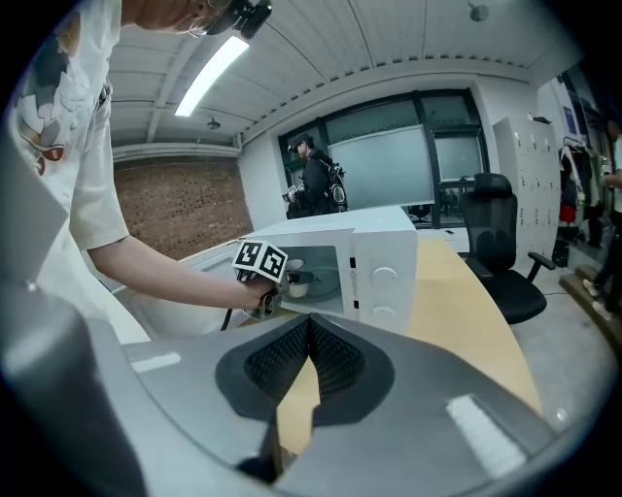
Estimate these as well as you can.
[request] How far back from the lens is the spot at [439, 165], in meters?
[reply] 1.594 meters
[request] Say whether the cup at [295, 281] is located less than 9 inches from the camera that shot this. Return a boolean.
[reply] False
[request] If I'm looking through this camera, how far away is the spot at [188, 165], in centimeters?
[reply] 200.2 centimeters
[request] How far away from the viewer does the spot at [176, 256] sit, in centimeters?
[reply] 196.4 centimeters
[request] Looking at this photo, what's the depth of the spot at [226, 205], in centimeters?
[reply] 276.9 centimeters
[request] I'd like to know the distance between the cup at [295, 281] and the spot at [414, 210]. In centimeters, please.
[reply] 246.3 centimeters
